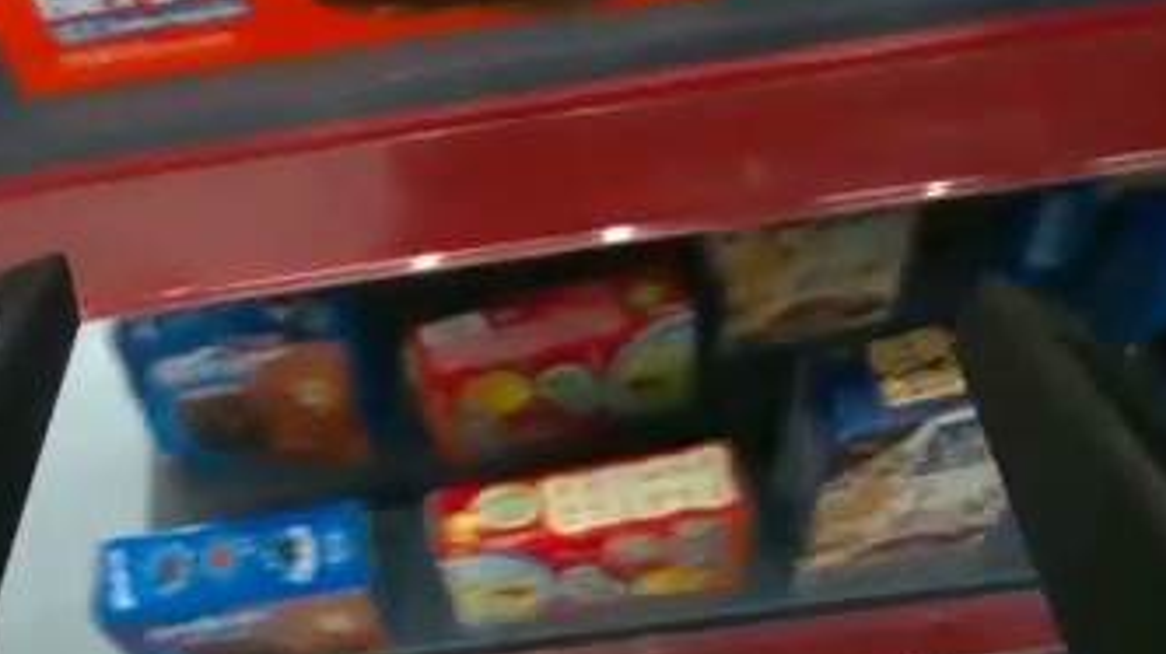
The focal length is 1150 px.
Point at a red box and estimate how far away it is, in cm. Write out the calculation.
Location: (558, 543)
Edge pixels: (440, 564), (747, 512)
Apparent size = √((747 - 440)² + (564 - 512)²) = 311 px
Real size ≈ 15.8 cm
Depth = focal length · real size / apparent size = 1150 · 15.8 / 311 = 58.4 cm
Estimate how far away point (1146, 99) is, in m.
0.294
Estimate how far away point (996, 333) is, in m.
0.118
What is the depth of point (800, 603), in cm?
61.5
